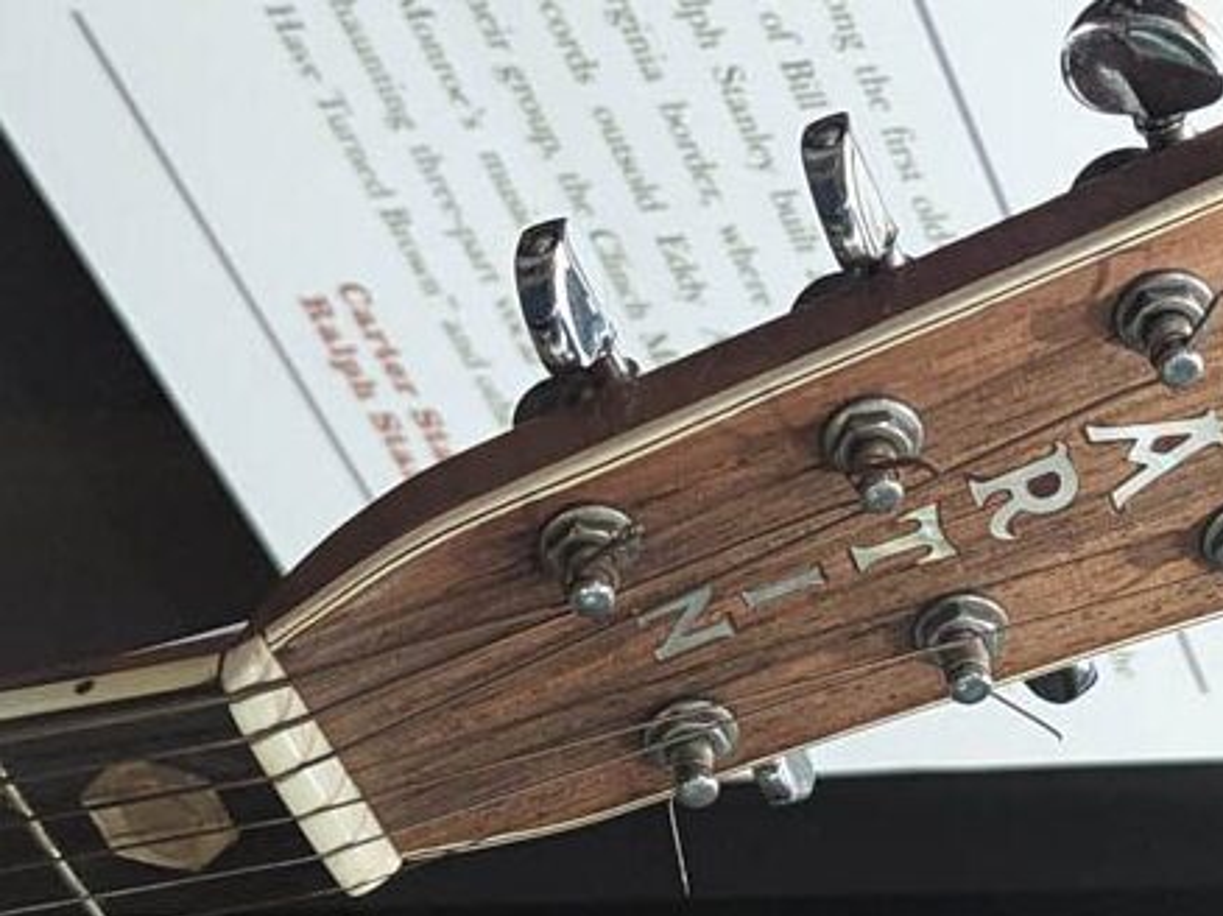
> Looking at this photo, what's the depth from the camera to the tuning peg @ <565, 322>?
0.715 metres
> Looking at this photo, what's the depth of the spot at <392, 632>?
0.749 metres
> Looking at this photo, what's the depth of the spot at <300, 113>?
0.934 metres
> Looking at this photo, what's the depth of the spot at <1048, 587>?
0.751 metres
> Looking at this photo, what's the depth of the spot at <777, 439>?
0.720 metres
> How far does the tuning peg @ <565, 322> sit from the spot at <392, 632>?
0.066 metres
